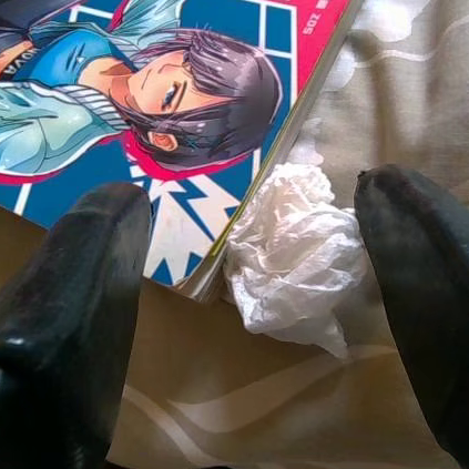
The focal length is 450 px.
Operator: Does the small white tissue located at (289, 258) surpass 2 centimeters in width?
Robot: yep
